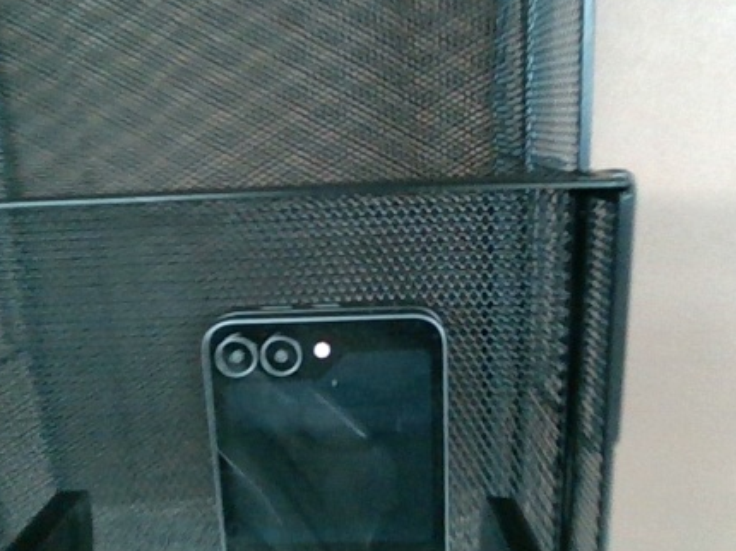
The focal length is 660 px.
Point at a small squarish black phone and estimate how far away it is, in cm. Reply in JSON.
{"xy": [329, 440], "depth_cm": 20.8}
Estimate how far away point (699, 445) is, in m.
0.358
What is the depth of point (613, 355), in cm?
19.4
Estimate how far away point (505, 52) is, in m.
0.308
